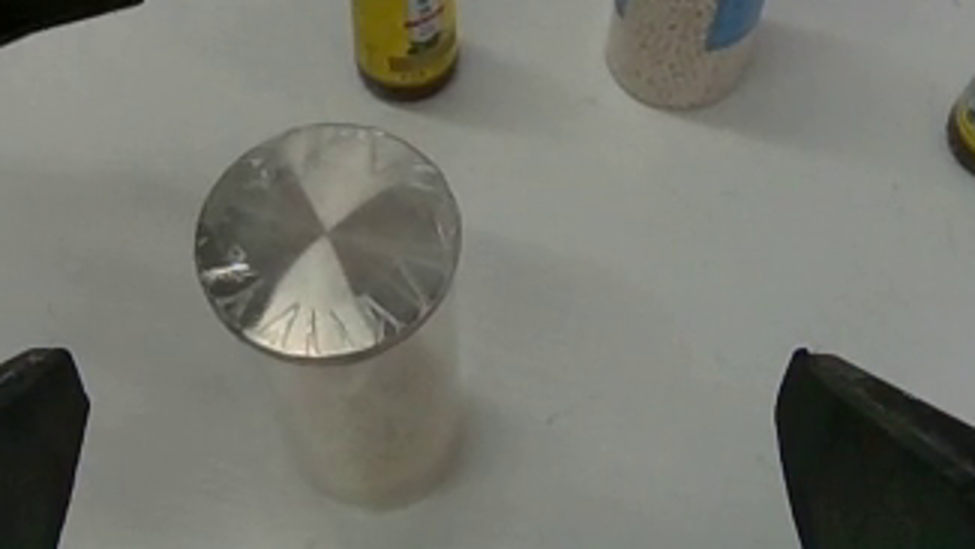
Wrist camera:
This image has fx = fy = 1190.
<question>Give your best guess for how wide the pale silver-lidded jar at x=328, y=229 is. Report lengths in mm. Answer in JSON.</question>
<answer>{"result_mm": 58}</answer>
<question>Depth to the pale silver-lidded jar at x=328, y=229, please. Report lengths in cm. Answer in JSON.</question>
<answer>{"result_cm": 30.1}</answer>
